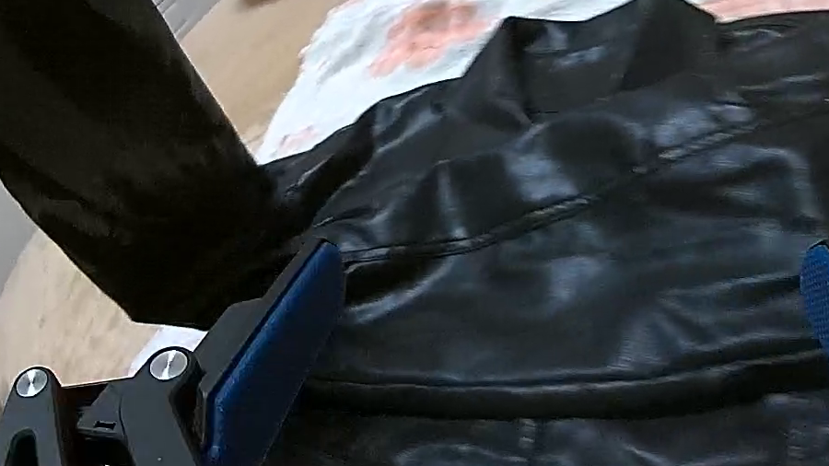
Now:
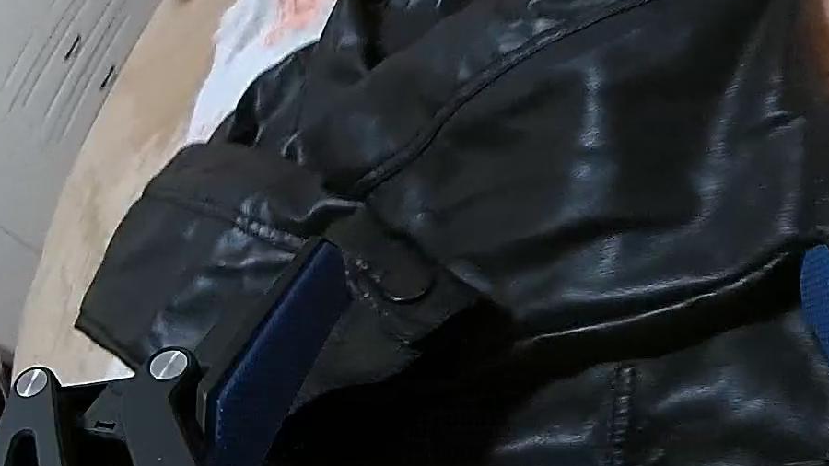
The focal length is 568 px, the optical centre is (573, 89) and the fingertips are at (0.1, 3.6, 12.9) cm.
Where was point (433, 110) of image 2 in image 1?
[627, 168]
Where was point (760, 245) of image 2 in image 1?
out of view
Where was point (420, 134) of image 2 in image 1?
[606, 186]
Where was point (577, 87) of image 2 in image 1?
[779, 168]
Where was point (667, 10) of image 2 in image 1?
out of view
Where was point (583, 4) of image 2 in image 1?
[782, 101]
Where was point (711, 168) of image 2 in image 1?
out of view
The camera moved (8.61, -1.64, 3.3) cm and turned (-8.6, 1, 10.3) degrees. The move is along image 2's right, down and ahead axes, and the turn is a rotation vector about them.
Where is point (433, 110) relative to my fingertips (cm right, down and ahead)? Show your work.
In image 1: (627, 168)
Lens distortion: small
Without the rotation = (627, 168) rotated by (8.6, -1, -10.3) degrees = (622, 73)
Shift in x = 622 - 433 = 189 px
Pixels from centre = 622 - 573 = 49 px
Depth = (focal length × move right - pixels from centre × move ahead) / shift = (568 × 8.61 - 49 × 3.3) / 189 = (4890.48 - 161.7) / 189 = 4728.78 / 189 = 25.0 cm
Right of the camera = (x - centre x) × depth / focal length = (433 - 573) × 25.0 / 568 = -6.2 cm
Down from the camera = (y - centre y) × depth / focal length = (110 - 89) × 25.0 / 568 = 0.9 cm
Offset = (right, down, depth) - fingertips = (-6.2, 0.9, 25.0) - (0.1, 3.6, 12.9) = (-6.3, -2.7, 12.1) cm
Would the fingertips close on that exact spot? no
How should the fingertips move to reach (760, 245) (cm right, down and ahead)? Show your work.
In image 1: out of view, so can't triangulate
Depth ≈ 14.4 cm
Right of the camera ≈ 5.1 cm
Down from the camera ≈ 4.2 cm
Offset = (right, down, depth) - fingertips = (5.1, 4.2, 14.4) - (0.1, 3.6, 12.9) = (5.0, 0.6, 1.5) cm
Would the fingertips close on that exact spot? maybe
